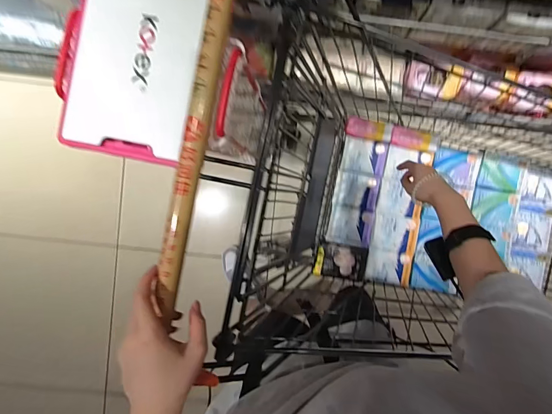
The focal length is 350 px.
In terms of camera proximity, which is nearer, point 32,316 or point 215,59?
point 215,59

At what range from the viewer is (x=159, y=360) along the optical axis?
361mm

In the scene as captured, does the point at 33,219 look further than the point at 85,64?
Yes

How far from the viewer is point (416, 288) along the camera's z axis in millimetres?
871

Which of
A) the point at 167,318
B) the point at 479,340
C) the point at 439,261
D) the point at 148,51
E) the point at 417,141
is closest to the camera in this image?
the point at 479,340

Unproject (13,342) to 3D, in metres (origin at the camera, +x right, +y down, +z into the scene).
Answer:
(-1.111, 0.581, 1.620)

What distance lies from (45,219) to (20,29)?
2.639 ft

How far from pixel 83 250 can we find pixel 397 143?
58.85 inches

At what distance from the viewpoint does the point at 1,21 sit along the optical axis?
109.9cm

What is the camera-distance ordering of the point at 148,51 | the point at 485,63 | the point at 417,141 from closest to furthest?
the point at 148,51, the point at 417,141, the point at 485,63

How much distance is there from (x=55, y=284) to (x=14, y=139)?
0.644m

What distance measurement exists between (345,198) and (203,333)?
2.057 feet

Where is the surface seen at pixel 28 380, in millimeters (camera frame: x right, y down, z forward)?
(-1047, 745, 1616)

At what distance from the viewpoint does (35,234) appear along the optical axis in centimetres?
160.2

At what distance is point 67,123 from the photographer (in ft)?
2.423

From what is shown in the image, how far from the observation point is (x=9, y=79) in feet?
4.785

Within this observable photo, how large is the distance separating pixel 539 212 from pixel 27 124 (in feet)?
6.050

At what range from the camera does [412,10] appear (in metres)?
0.778

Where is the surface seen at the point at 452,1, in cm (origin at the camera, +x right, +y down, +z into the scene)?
(40.0, -46.2, 74.2)

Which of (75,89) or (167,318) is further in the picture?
(75,89)

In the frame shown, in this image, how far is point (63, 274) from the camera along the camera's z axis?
169.1 centimetres

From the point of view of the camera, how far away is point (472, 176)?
836 millimetres

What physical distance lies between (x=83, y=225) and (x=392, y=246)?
4.634 ft
